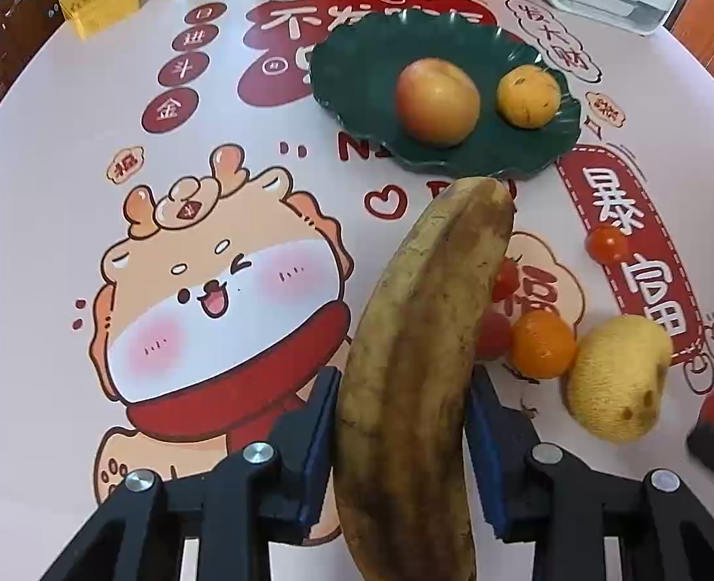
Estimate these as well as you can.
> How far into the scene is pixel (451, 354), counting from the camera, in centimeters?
Pixel (451, 354) sits about 10.1 centimeters away.
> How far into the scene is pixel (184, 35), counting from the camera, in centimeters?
Pixel (184, 35) sits about 36.3 centimeters away.
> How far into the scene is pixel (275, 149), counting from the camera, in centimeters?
Pixel (275, 149) sits about 28.4 centimeters away.
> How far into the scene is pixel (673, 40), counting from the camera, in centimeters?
Pixel (673, 40) sits about 48.0 centimeters away.
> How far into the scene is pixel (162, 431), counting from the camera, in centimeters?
Pixel (162, 431) sits about 19.8 centimeters away.
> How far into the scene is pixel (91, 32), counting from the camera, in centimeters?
Pixel (91, 32) sits about 37.8 centimeters away.
